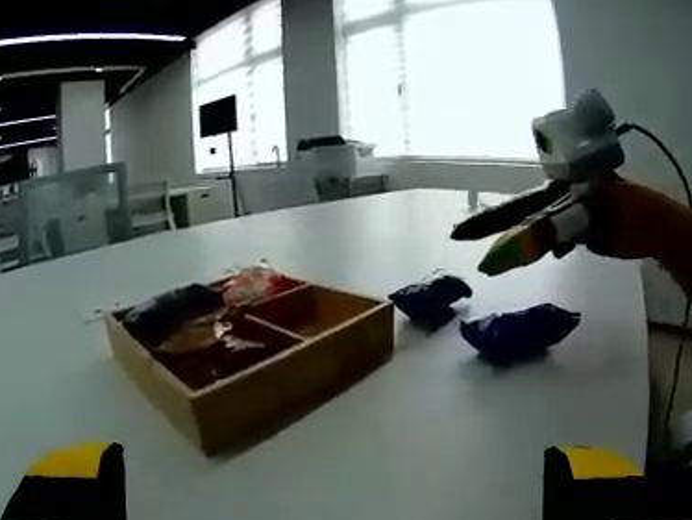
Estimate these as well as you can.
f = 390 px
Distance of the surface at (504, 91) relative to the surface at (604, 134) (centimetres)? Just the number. 225.1
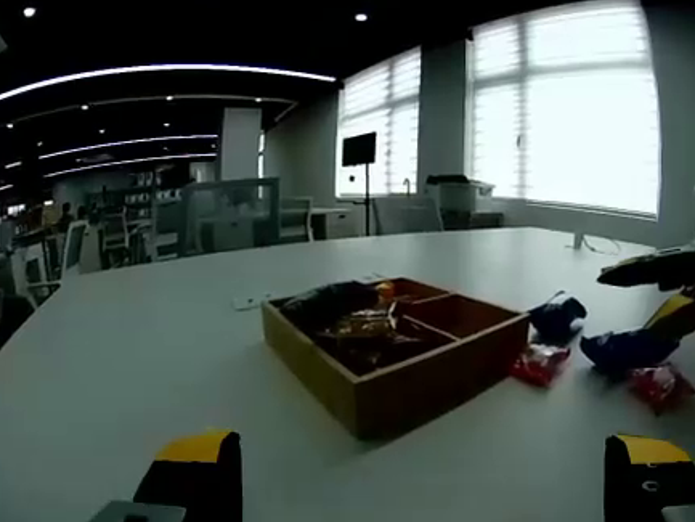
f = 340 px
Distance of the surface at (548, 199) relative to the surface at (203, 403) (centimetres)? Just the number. 266.1
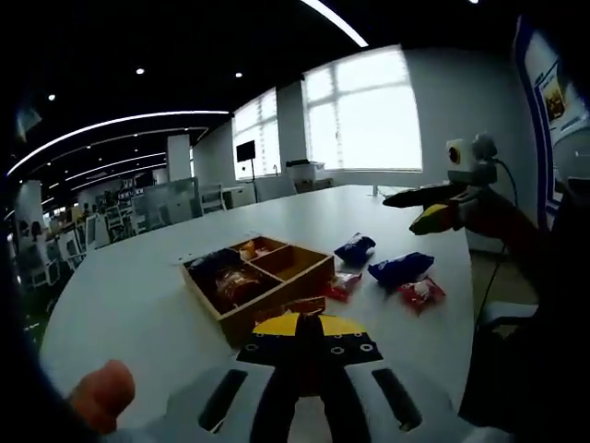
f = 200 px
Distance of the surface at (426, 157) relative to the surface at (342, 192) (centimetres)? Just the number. 127.4
